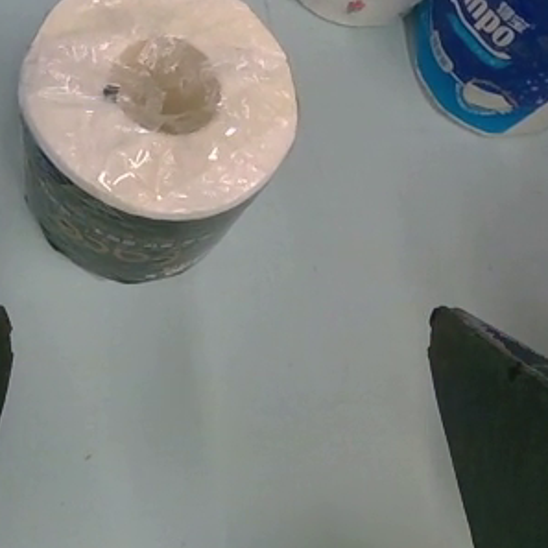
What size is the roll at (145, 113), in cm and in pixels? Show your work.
Physical span ≈ 12.7 cm
Edges: (44, 233), (239, 2)
Span in the image = √((239 - 44)² + (233 - 2)²) = 302 px
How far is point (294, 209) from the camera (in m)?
0.367
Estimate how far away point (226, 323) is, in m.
0.341
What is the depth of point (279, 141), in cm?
26.2
